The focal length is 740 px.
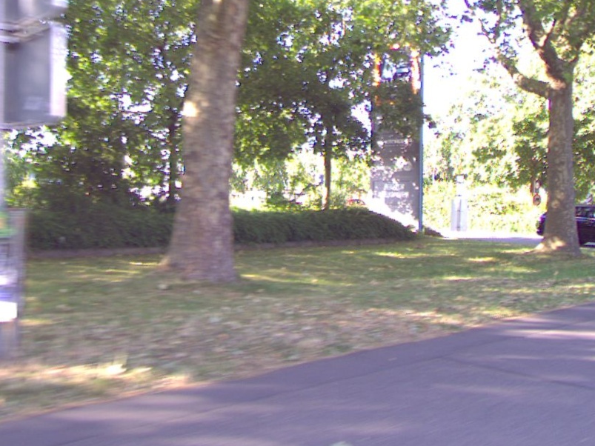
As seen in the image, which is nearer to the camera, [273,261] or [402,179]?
[273,261]

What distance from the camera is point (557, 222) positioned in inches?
833

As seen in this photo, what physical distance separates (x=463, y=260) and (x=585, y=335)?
10899 millimetres

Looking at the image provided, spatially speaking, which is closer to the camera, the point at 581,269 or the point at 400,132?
the point at 581,269

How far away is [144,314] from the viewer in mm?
8186

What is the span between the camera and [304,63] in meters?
23.1

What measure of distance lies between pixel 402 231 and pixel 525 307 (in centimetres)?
1716

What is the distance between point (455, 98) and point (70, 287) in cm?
6152

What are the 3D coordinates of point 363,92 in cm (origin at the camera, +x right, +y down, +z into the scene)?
(231, -452, 2693)

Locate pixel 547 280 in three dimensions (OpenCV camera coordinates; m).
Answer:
(4.50, 1.00, 14.13)

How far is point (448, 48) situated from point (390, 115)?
2972mm

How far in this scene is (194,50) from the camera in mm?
10711

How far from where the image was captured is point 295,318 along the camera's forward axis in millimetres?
8370

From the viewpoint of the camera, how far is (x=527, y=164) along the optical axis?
37.1 metres

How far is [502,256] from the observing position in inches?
792

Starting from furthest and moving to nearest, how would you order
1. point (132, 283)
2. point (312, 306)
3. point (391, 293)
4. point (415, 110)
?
point (415, 110)
point (391, 293)
point (132, 283)
point (312, 306)

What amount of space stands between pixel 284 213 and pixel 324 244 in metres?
1.52

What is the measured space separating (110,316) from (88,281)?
329 centimetres

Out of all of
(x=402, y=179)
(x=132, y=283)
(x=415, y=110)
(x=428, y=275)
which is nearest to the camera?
(x=132, y=283)

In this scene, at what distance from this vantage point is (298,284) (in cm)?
1179

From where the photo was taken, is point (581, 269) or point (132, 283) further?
point (581, 269)

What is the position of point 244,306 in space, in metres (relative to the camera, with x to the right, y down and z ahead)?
(-0.65, 0.96, 8.82)

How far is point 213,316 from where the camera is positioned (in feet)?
26.5
